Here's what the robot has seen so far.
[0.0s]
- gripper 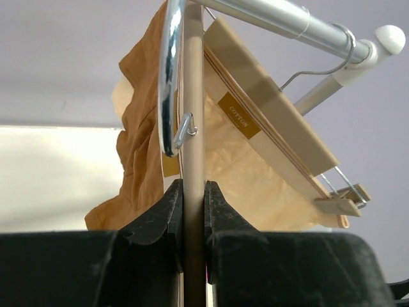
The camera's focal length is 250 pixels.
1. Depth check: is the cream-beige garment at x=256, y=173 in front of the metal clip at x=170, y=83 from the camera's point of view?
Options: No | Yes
No
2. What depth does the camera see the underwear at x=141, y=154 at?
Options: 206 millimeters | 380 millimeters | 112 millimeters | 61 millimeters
206 millimeters
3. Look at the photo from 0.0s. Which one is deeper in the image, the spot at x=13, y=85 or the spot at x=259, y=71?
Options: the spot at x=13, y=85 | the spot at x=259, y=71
the spot at x=13, y=85
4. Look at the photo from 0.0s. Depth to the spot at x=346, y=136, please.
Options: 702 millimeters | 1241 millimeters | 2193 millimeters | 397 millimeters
702 millimeters
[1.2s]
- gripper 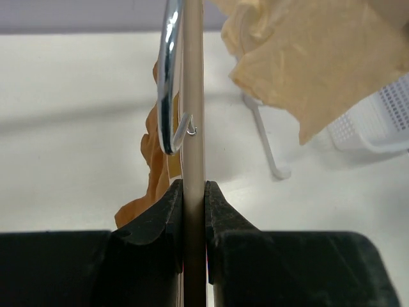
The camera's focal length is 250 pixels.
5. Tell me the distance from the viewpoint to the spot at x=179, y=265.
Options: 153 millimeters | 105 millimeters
105 millimeters
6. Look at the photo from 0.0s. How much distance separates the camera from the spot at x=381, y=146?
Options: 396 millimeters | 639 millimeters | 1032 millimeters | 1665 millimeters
639 millimeters
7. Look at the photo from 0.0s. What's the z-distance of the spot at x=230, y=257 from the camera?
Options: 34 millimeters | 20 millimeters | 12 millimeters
34 millimeters
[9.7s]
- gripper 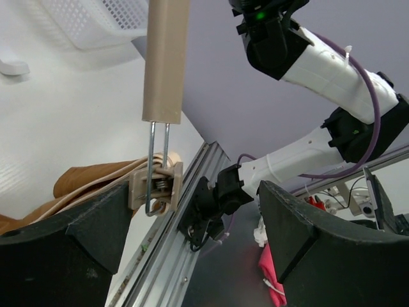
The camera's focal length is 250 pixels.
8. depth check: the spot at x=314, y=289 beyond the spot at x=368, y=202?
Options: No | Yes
No
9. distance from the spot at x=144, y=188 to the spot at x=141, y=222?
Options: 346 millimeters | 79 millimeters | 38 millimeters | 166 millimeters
346 millimeters
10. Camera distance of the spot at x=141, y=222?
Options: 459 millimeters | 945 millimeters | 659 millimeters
459 millimeters
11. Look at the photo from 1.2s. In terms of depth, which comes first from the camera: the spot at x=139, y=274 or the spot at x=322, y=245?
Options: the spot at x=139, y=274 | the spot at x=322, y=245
the spot at x=322, y=245
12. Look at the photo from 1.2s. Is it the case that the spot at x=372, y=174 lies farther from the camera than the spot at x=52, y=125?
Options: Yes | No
Yes
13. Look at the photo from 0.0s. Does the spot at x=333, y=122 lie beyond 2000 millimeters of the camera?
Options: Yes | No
No
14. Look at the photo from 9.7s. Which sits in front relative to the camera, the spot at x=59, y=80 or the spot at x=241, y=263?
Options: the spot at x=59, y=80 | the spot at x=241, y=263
the spot at x=59, y=80
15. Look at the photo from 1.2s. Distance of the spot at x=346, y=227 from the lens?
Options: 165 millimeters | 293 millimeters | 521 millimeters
521 millimeters
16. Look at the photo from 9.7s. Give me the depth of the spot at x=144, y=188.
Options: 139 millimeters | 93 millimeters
139 millimeters
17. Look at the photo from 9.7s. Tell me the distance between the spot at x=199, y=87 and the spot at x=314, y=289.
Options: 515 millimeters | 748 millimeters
748 millimeters
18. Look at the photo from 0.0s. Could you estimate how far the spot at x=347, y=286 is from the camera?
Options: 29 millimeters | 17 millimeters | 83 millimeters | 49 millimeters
29 millimeters
